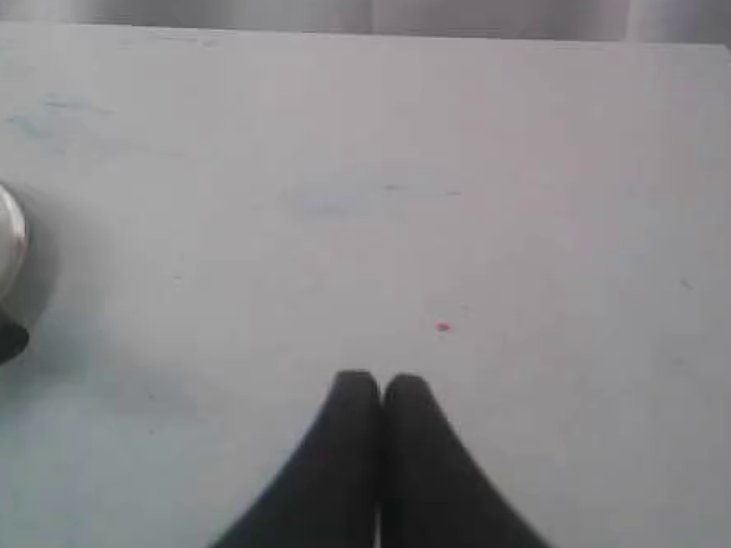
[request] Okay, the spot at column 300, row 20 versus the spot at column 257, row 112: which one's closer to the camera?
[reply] the spot at column 257, row 112
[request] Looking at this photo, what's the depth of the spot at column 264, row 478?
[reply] 338mm
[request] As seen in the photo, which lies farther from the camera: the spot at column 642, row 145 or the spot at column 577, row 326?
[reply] the spot at column 642, row 145
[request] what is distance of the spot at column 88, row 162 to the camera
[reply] 548mm
